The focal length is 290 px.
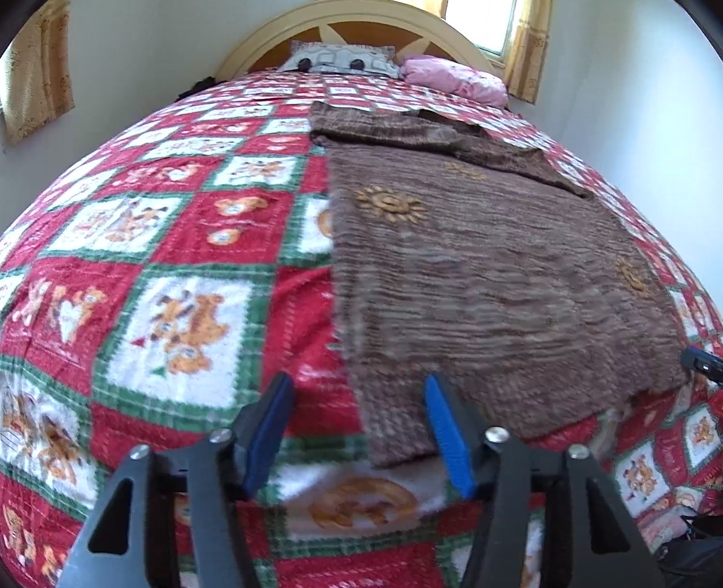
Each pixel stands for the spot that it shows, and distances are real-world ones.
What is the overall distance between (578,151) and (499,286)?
2429 mm

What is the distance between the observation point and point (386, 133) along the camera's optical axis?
1.196 ft

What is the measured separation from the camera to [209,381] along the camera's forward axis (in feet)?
0.379

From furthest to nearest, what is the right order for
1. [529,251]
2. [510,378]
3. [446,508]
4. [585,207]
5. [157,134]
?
[157,134]
[585,207]
[529,251]
[510,378]
[446,508]

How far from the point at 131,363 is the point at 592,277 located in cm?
34.5

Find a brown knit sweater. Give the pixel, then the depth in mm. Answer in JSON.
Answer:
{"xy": [487, 275], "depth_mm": 182}

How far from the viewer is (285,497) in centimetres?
8.9

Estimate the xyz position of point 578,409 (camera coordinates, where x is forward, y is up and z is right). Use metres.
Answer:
(0.121, -0.063, 0.123)

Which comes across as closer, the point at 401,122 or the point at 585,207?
the point at 585,207

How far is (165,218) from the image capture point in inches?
7.47

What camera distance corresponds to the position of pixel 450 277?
0.575 feet

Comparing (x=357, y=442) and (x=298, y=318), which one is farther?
(x=298, y=318)

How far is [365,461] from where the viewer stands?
10.3cm

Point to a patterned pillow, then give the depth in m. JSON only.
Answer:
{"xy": [339, 59], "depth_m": 1.152}

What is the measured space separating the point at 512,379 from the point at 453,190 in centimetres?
20.2

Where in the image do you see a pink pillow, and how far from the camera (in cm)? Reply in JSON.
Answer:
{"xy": [454, 75], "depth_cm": 114.1}

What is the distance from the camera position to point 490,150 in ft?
1.384

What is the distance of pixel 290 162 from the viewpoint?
278mm

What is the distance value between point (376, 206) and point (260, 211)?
0.088 m

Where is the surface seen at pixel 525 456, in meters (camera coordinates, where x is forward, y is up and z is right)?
(0.061, -0.043, 0.045)
